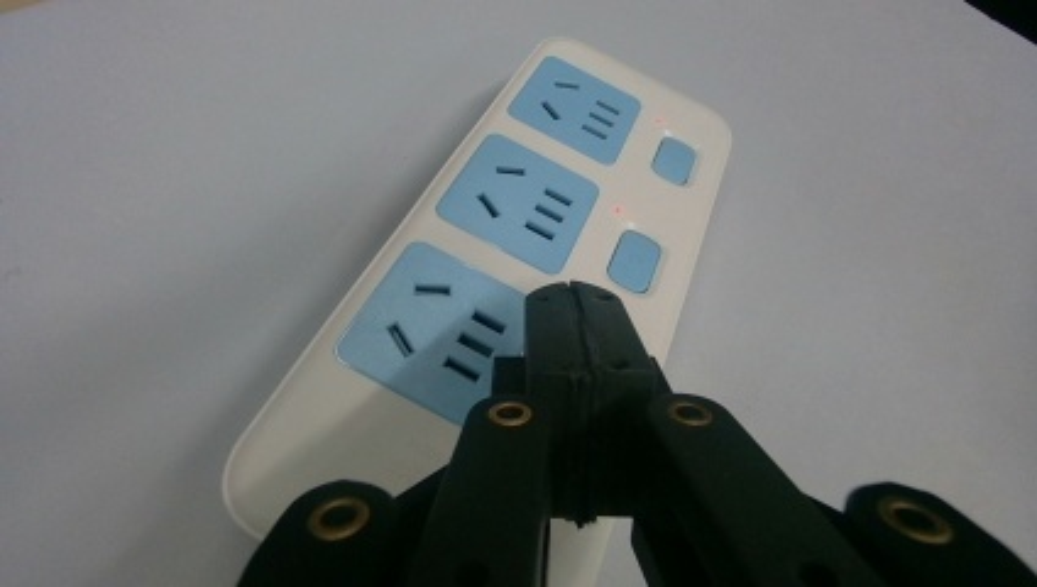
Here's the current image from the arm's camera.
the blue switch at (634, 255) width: 0.012 m
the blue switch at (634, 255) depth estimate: 0.138 m
